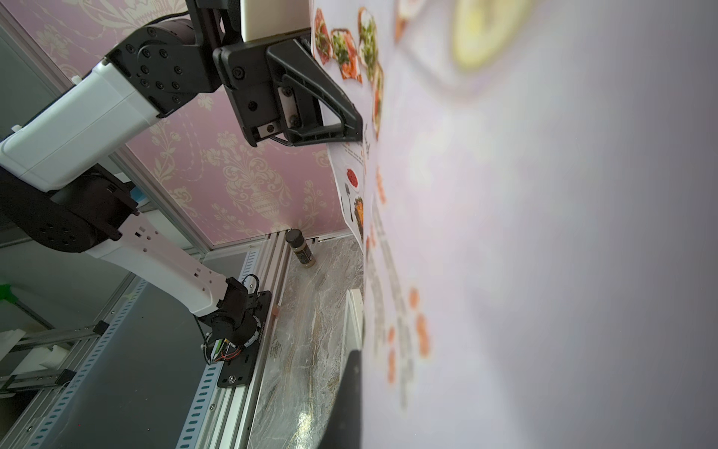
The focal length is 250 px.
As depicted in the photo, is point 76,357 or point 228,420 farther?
point 76,357

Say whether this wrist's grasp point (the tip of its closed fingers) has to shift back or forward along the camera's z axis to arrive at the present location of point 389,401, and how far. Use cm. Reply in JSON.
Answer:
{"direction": "back", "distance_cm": 2.8}

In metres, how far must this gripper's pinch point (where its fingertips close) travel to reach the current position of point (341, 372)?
0.445

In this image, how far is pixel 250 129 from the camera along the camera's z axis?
199 millimetres

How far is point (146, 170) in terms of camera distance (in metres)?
0.671

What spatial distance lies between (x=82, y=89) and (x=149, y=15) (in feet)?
1.215

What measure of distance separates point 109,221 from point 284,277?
0.393m

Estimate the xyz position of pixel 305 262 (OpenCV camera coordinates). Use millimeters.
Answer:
(-144, 104, 672)

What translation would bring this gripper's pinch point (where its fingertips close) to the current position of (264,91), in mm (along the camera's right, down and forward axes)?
(-70, -139, 88)

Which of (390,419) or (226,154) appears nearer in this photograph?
(390,419)

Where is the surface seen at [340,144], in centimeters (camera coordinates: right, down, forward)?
(-1.4, -5.2, 18.7)

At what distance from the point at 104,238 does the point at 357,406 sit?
433mm

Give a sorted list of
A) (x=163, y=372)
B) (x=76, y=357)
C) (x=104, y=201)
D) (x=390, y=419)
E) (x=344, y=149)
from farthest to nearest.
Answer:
(x=76, y=357), (x=163, y=372), (x=104, y=201), (x=344, y=149), (x=390, y=419)

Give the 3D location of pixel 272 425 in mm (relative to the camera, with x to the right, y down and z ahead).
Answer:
(-155, 340, 446)

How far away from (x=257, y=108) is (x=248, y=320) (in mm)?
491

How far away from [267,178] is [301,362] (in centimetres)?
44.1

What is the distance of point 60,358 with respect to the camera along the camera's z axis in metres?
0.673

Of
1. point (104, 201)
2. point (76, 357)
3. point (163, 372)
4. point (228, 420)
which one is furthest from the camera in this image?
point (76, 357)

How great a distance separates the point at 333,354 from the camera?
505mm

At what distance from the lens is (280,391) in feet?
1.578

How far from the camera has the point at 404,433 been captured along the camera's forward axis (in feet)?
0.198

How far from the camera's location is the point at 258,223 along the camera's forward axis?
799 millimetres

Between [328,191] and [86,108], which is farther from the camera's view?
[328,191]

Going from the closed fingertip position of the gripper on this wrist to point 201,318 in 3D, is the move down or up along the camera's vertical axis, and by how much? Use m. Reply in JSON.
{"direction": "down", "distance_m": 0.125}

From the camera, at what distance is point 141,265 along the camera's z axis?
0.382 m

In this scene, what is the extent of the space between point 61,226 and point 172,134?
39.2 centimetres

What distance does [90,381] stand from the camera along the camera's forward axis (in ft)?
1.973
